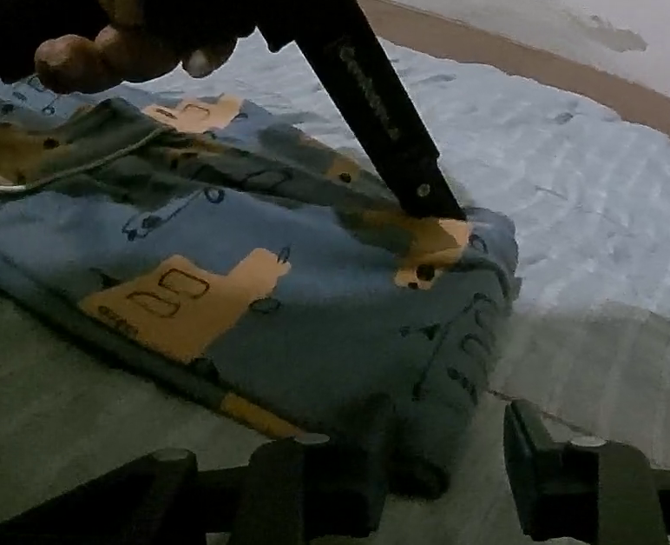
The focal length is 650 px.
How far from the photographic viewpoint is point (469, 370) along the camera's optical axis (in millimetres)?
191

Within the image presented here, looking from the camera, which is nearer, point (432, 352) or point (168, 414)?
point (168, 414)

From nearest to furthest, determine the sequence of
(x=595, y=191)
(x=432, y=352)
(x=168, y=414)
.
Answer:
(x=168, y=414)
(x=432, y=352)
(x=595, y=191)

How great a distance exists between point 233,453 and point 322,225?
0.346ft

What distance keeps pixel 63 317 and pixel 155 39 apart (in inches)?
3.61

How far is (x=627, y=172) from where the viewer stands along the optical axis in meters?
0.433

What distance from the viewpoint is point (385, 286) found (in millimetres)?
213

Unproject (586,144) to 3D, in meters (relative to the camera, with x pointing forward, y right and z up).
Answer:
(0.465, 0.190, 0.099)

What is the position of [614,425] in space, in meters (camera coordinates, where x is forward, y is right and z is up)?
(0.196, 0.091, -0.051)

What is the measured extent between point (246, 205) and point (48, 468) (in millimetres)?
134

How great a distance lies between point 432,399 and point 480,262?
0.073 meters

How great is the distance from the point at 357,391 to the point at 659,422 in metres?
0.109

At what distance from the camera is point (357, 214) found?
254 millimetres

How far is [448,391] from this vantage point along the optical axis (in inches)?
7.08

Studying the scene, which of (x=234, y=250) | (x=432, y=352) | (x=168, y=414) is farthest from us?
(x=234, y=250)

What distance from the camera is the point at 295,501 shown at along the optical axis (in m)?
0.080

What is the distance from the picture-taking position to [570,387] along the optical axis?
21.2cm

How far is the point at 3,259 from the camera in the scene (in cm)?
20.3

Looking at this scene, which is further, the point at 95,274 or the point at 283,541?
the point at 95,274

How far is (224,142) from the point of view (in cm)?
33.4

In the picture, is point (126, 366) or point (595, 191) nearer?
point (126, 366)

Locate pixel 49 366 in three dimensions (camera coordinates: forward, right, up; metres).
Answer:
(0.173, -0.083, -0.026)

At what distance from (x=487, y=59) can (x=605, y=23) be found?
1.352 ft
